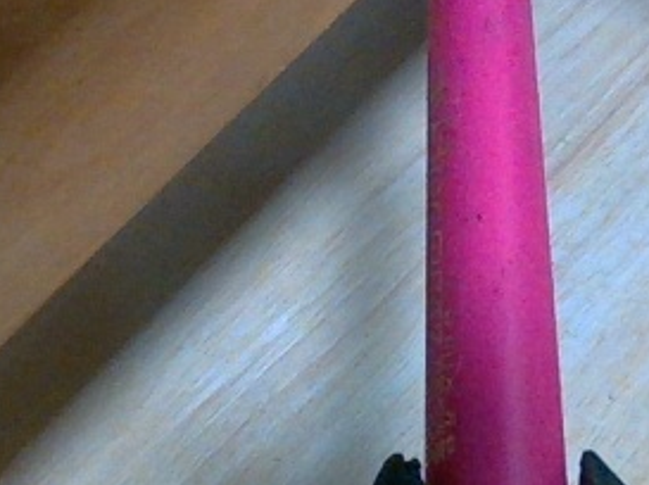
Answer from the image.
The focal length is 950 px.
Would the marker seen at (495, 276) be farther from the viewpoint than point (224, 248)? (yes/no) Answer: No.
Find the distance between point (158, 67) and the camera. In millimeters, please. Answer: Roughly 157 mm.
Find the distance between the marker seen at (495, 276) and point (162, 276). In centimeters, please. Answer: Roughly 20.3 cm.
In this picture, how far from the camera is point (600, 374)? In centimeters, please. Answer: Roughly 25.4 cm.
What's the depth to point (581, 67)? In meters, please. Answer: Roughly 0.306 m.
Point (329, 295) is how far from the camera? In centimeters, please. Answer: Roughly 28.3 cm.
